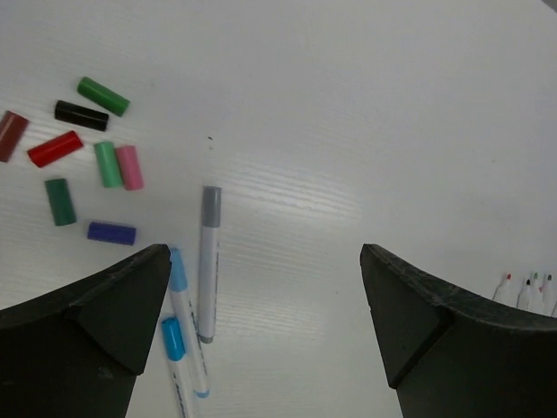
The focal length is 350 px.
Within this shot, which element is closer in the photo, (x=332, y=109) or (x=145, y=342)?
(x=145, y=342)

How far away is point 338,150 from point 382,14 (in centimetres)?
13.0

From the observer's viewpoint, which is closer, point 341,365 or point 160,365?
point 160,365

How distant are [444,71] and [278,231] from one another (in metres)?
0.236

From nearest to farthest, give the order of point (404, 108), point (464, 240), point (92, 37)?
point (92, 37) → point (404, 108) → point (464, 240)

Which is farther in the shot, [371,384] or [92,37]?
[371,384]

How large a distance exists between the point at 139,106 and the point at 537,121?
1.455 feet

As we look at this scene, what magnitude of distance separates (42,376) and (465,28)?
1.422ft

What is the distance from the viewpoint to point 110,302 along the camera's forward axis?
3.88 inches

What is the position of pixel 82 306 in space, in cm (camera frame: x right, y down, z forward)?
(-4.8, 2.4, 8.4)

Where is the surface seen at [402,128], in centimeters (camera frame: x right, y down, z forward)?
(11.9, -7.8, 33.7)

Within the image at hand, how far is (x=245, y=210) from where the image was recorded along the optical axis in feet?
0.924

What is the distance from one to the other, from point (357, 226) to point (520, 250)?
0.819 ft

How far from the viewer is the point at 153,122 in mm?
248

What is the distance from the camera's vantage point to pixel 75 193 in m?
0.233

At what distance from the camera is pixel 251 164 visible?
0.280 meters

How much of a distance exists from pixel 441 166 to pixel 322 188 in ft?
0.468

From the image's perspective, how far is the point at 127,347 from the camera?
0.109 meters

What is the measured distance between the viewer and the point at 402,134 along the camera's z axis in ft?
1.108

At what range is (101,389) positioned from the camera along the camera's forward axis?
9.4 cm

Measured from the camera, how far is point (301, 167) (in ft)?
0.978

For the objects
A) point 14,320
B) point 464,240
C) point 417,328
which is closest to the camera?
point 14,320

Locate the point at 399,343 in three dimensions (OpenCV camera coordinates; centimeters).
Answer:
(3.7, 4.1, 10.6)
